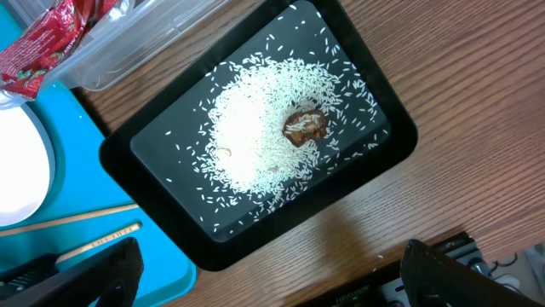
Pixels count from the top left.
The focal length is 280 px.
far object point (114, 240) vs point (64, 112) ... Point (114, 240).
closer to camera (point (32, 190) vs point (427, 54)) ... Point (427, 54).
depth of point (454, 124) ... 28.4cm.
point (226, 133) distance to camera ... 29.9cm.
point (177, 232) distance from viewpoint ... 31.2cm.
